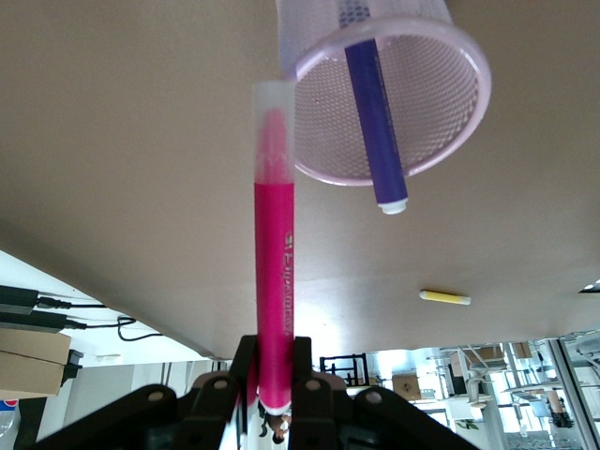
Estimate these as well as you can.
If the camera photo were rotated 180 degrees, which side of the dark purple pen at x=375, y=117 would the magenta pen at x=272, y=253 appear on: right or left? right
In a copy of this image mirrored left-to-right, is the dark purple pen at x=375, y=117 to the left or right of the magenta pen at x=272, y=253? left
